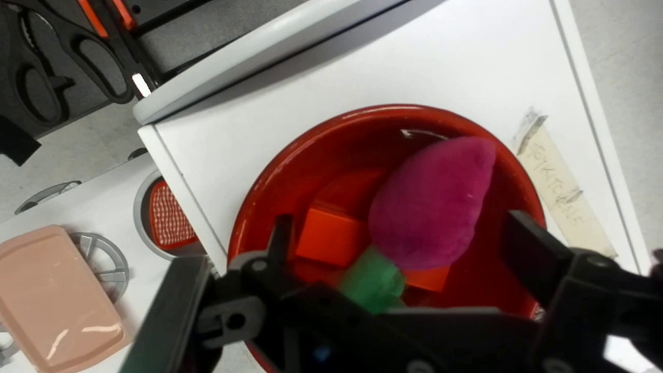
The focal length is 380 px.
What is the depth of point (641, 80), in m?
1.123
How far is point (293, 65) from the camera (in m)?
0.217
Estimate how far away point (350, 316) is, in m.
0.084
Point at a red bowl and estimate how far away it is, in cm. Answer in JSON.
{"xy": [290, 155], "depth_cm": 17.1}
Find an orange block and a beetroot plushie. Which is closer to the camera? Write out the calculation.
Orange block: at (332, 236), depth: about 21.5 cm
Beetroot plushie: at (433, 202), depth: about 17.1 cm
Depths: 17.1 < 21.5
Answer: beetroot plushie
